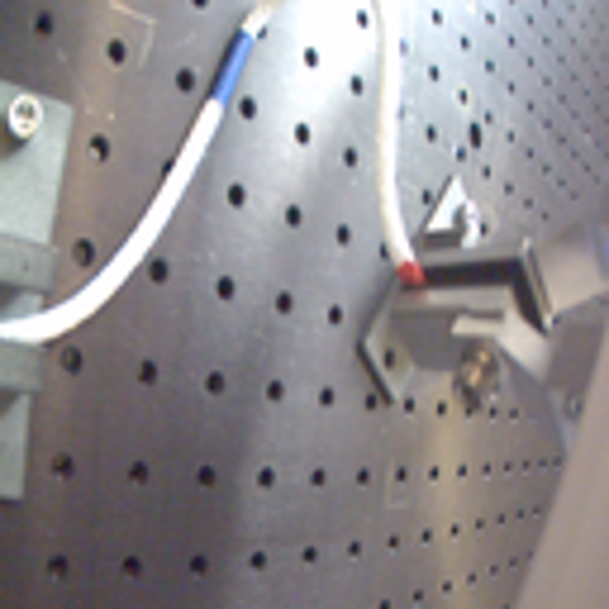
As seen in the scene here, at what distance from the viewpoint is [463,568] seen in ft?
0.852

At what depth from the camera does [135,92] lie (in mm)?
147

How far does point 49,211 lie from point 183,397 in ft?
0.203

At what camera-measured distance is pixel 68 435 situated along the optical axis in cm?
13.7

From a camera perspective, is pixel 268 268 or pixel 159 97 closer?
pixel 159 97

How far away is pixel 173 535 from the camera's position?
0.519ft

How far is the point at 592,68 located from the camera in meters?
0.367

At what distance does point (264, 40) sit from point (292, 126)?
2.7 centimetres

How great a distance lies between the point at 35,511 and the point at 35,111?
0.287 ft

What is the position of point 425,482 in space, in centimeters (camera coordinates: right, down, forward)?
(5.7, 6.4, 23.6)

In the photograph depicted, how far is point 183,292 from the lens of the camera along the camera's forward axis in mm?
159

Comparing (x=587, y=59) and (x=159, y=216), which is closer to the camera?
(x=159, y=216)

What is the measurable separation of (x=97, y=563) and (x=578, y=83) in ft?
1.309

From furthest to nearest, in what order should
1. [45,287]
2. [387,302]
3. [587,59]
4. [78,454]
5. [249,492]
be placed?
[587,59]
[387,302]
[249,492]
[78,454]
[45,287]

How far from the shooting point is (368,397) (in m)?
0.219

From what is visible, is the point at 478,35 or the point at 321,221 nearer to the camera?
the point at 321,221

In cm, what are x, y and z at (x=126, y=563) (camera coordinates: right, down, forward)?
(-6.3, 6.6, 15.5)

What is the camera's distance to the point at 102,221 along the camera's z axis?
0.467 ft

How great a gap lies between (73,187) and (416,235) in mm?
149

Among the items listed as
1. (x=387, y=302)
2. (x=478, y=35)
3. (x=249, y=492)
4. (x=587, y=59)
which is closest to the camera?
(x=249, y=492)

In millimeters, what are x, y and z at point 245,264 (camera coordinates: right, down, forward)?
(-22, -12, 173)

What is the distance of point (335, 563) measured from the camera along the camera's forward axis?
0.202m

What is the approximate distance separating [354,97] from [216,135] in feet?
0.218
